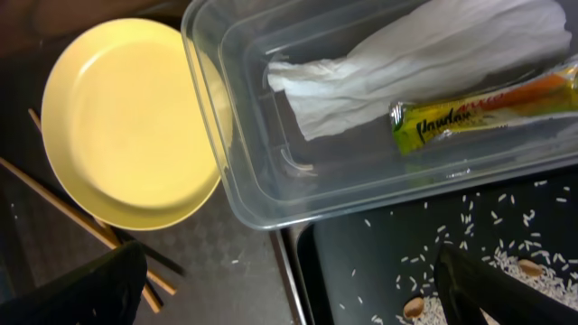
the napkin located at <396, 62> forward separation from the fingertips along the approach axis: 15.6 cm
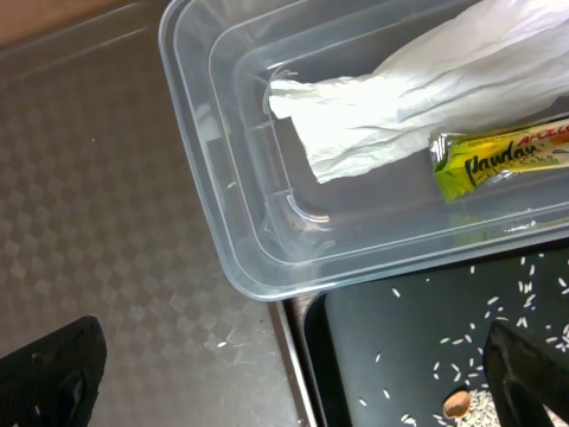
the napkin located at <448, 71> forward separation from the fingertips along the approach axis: 15.8 cm
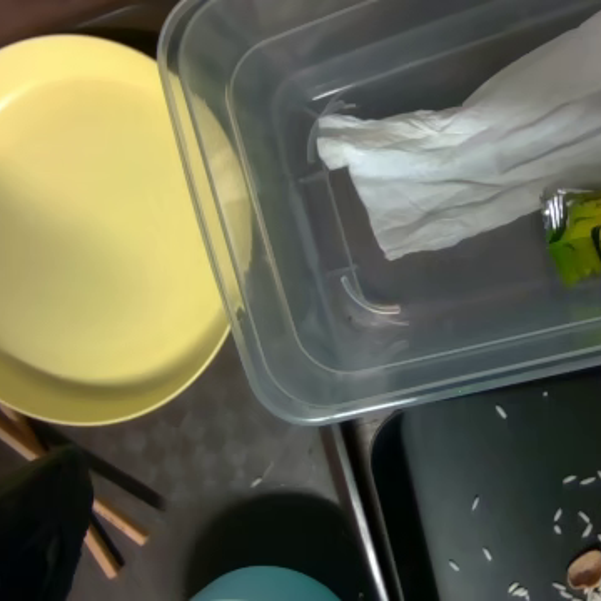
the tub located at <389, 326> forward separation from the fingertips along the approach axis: 15.4 cm
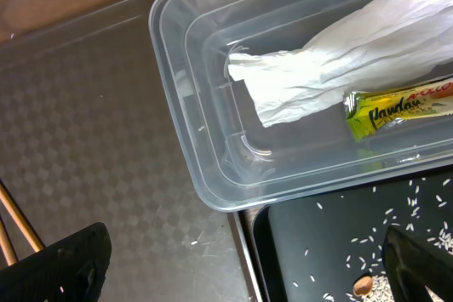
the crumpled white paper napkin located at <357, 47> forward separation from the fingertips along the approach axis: 15.8 cm
